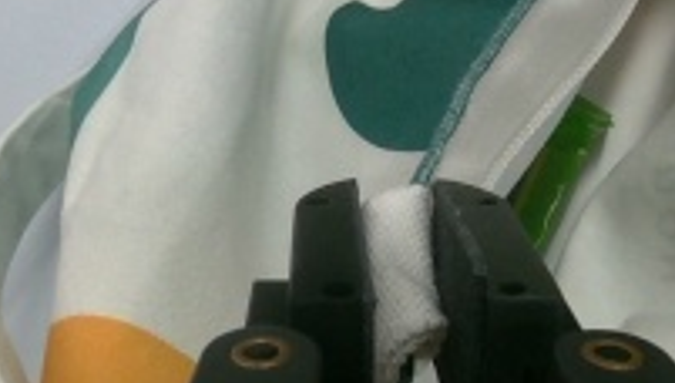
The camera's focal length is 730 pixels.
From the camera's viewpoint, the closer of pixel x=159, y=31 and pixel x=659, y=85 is pixel x=159, y=31.
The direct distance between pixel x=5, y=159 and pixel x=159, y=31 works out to 72 mm.
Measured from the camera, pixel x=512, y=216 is 102 mm away.
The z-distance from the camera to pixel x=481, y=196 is 109 mm.
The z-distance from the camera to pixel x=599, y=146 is 250 mm.
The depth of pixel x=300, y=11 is 245 mm.
